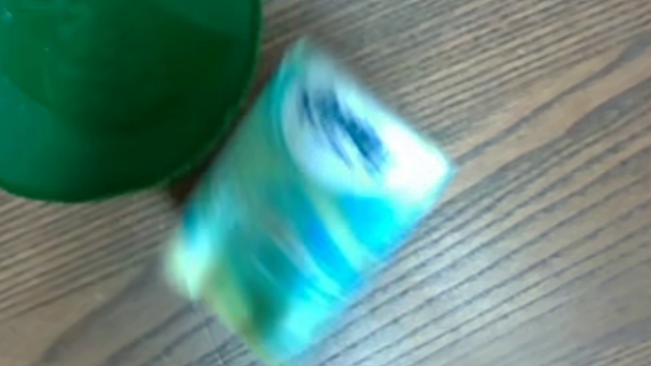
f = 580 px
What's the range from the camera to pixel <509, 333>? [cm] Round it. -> It's about 22 centimeters away.
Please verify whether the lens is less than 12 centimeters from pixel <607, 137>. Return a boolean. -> false
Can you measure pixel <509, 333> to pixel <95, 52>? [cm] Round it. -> They're about 19 centimeters apart.
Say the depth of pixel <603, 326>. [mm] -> 230 millimeters from the camera.
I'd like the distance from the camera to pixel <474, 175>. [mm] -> It's roughly 201 millimeters from the lens.
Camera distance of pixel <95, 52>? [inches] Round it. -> It's about 4 inches away.
